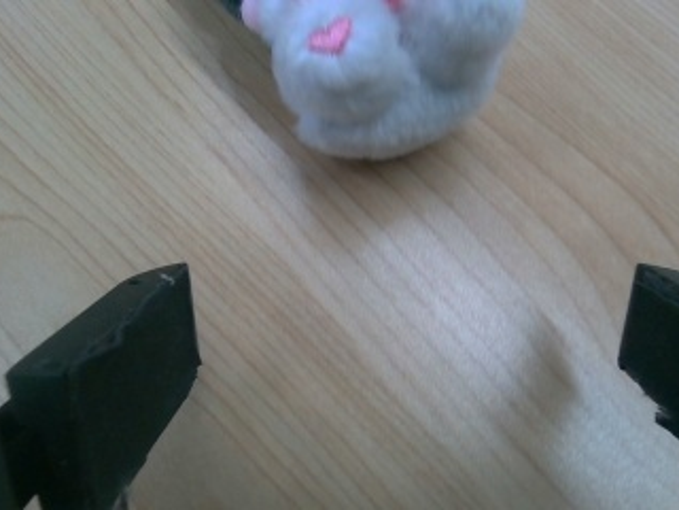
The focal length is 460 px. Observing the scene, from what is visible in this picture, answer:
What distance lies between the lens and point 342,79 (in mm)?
88

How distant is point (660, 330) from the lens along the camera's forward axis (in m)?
0.073

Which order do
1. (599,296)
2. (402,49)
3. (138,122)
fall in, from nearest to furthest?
1. (402,49)
2. (599,296)
3. (138,122)

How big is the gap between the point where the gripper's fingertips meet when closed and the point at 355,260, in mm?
16

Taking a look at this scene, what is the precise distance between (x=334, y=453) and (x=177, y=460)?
36mm

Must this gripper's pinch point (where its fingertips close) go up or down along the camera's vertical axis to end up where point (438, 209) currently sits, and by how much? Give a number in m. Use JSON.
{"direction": "up", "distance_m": 0.019}

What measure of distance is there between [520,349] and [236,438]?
0.072 m

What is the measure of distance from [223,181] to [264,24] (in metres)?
0.044

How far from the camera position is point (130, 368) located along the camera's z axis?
69mm

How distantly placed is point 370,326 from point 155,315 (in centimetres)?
5.5

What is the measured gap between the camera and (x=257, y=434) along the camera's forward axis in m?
0.109

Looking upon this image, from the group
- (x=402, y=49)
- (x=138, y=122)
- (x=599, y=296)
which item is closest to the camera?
(x=402, y=49)

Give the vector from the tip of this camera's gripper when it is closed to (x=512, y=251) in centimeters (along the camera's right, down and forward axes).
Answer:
(3.1, -0.7, 0.9)

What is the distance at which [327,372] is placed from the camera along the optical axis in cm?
11.3

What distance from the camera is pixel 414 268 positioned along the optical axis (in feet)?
0.394

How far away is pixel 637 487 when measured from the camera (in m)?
0.101

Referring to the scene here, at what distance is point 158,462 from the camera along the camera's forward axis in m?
0.108

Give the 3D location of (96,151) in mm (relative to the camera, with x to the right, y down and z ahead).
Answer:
(-69, -30, 136)

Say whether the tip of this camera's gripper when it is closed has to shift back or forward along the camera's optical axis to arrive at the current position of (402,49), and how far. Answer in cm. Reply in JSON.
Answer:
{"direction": "back", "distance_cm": 1.9}

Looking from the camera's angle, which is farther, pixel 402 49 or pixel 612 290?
pixel 612 290

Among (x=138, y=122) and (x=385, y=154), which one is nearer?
(x=385, y=154)

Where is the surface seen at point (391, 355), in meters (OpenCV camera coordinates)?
(0.013, 0.025, 0.113)

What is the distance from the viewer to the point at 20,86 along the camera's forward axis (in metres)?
0.145

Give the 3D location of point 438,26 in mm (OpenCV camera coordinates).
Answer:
(19, -44, 88)

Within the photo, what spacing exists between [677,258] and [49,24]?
20.1 cm

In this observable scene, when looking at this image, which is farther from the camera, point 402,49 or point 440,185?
point 440,185

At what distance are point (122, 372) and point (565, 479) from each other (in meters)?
0.096
